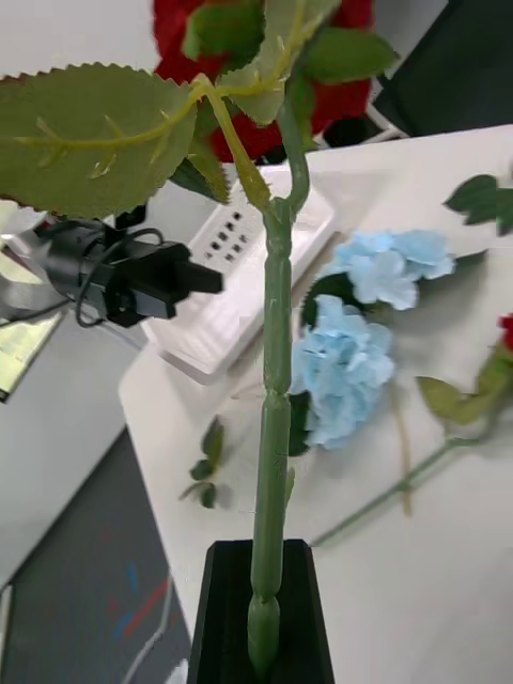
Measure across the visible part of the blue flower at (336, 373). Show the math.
Actual span ≈ 13.6 cm
Endpoints: (309, 432), (363, 317)
Apparent span = √((363 - 309)² + (432 - 317)²) = 127 px
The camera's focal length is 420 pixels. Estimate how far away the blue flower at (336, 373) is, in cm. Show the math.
Distance from the camera = focal length · actual span / apparent span = 420 · 13.6 / 127 = 45.0 cm
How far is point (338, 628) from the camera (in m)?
0.353
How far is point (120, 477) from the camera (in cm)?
242.6
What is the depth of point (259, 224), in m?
0.876
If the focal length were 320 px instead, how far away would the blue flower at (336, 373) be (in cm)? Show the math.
Distance from the camera = focal length · actual span / apparent span = 320 · 13.6 / 127 = 34.3 cm
